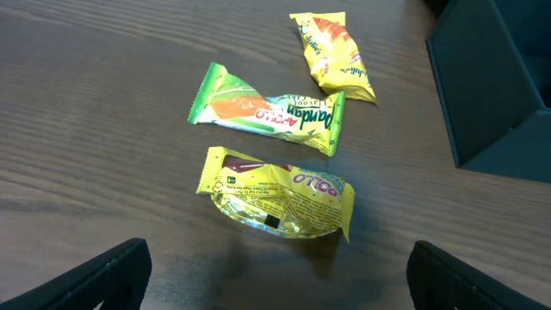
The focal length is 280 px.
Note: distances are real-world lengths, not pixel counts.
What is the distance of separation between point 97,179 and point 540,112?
300mm

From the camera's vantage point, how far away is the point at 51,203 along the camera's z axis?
7.59 inches

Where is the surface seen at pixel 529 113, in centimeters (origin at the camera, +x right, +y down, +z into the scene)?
(16.3, -2.6, 17.8)

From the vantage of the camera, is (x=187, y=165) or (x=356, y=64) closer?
(x=187, y=165)

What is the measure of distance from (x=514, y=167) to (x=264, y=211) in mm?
208

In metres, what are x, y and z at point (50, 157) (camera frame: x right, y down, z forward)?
(-0.169, 0.002, 0.211)

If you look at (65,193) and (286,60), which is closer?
(65,193)

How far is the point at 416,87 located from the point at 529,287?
0.191 meters

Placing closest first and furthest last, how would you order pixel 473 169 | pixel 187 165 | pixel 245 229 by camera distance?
1. pixel 245 229
2. pixel 187 165
3. pixel 473 169

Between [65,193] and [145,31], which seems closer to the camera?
[65,193]

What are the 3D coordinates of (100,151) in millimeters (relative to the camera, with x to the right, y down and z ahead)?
(-135, -2, 217)

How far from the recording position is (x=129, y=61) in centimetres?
27.1

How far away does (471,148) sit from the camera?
0.228 metres

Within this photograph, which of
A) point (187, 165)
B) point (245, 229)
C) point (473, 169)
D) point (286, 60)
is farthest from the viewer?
point (286, 60)

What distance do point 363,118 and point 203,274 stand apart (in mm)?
186

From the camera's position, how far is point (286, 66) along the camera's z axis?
287 mm

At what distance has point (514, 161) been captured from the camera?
0.220 meters

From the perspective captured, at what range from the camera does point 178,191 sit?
8.11 inches

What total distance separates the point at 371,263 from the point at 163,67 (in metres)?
0.247

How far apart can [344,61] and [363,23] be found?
0.120 meters

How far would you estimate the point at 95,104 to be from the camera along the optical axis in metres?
0.241

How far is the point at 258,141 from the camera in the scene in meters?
0.235

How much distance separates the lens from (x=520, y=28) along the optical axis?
30.9 cm
